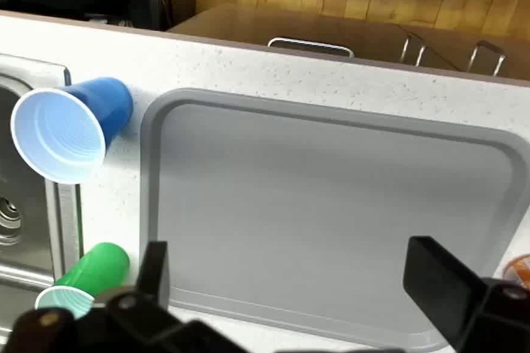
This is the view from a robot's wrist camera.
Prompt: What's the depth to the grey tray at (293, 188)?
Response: around 50.7 cm

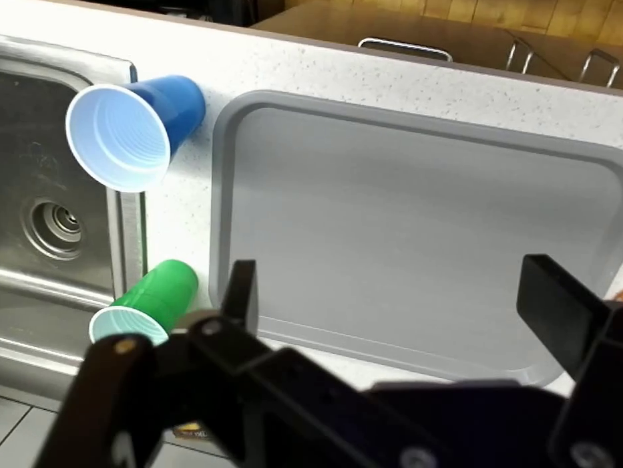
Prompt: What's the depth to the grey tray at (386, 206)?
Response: around 50.5 cm

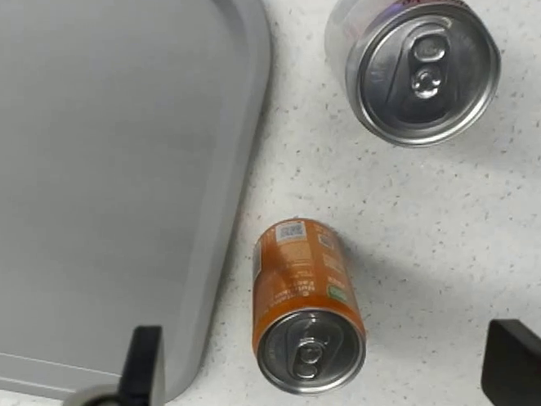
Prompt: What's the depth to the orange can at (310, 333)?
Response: around 29.2 cm

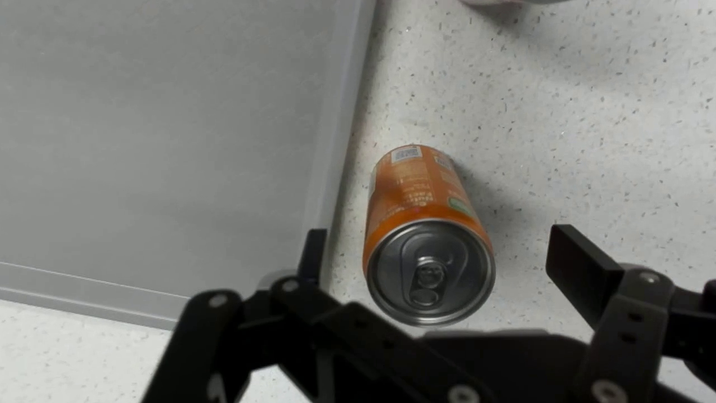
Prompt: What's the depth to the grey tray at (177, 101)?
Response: around 24.7 cm

